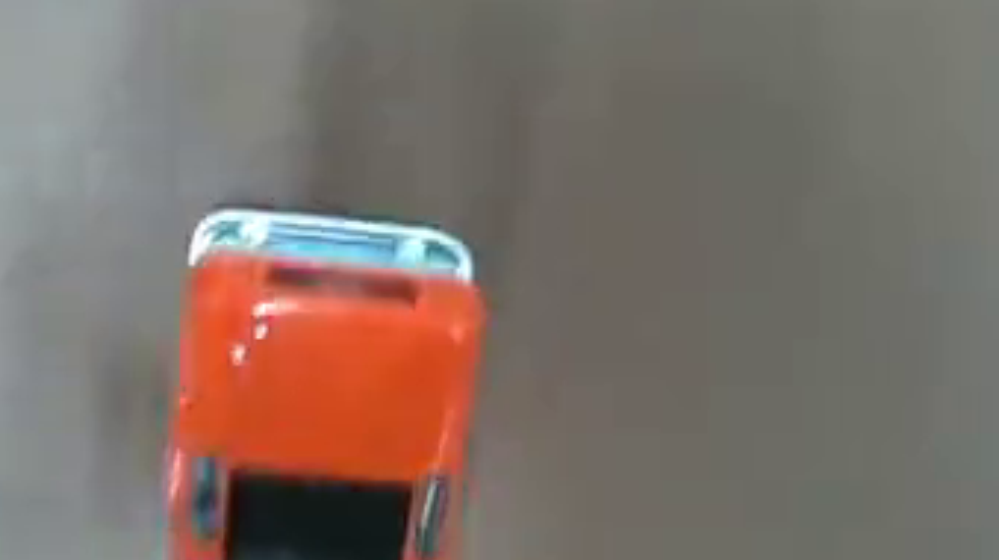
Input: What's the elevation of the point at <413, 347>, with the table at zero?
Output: Its height is 5 centimetres.
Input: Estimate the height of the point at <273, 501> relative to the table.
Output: It's 5 centimetres up.
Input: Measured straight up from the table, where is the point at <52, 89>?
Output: It's 0 centimetres up.
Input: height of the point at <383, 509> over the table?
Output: It's 5 centimetres up.
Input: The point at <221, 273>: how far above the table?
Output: Its height is 4 centimetres.
